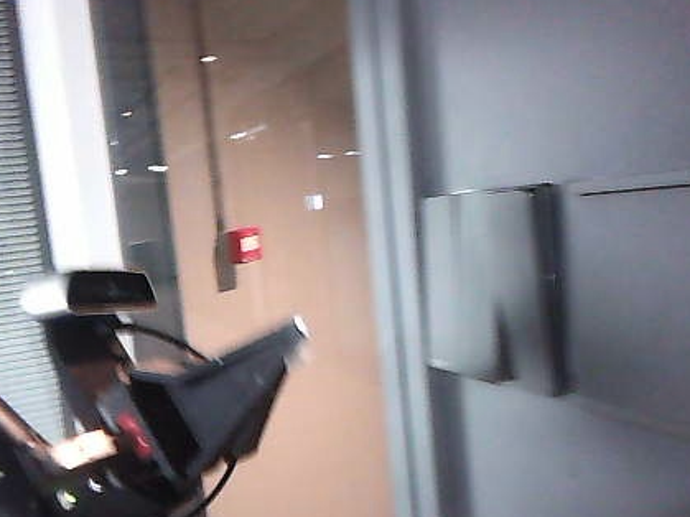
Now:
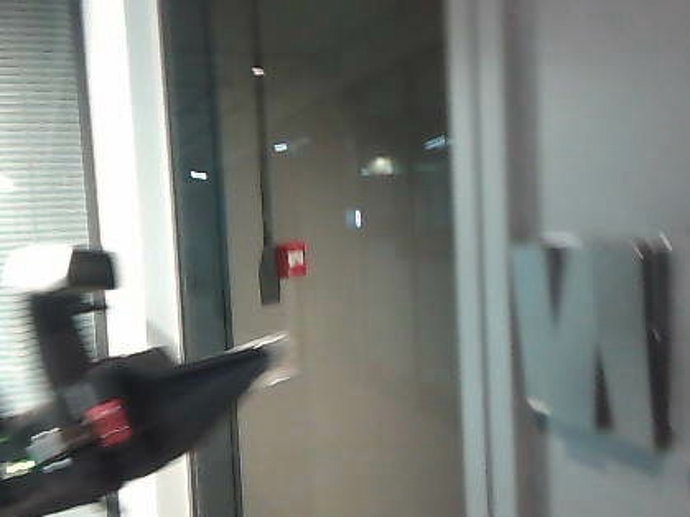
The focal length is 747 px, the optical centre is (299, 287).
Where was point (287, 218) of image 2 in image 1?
[244, 204]
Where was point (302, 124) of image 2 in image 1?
[254, 111]
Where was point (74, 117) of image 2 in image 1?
[15, 115]
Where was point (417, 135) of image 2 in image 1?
hidden
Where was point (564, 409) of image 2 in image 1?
[473, 366]
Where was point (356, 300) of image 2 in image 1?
[318, 285]
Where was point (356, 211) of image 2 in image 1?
[316, 194]
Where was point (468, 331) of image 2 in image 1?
[382, 295]
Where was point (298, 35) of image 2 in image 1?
[242, 19]
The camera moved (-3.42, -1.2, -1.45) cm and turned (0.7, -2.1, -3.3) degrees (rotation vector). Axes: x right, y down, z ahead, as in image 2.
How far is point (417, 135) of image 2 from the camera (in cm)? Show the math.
Match in image 1: hidden, so can't triangulate
Depth: about 229.6 cm
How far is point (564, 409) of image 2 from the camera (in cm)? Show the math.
Match in image 1: (473, 366)
Lens distortion: small
With the camera's turn undone = (473, 366) rotated by (-0.7, 2.1, 3.3) degrees = (497, 387)
Shift in x = 497 - 564 = -67 px
Pixels from centre = 497 - 299 = 198 px
Depth = (focal length * move right - pixels from centre * move ahead) / shift = (747 * (-3.42) - 198 * (-1.45)) / (-67) = (-2554.74 - (-287.1)) / (-67) = -2267.64 / (-67) = 33.8 cm
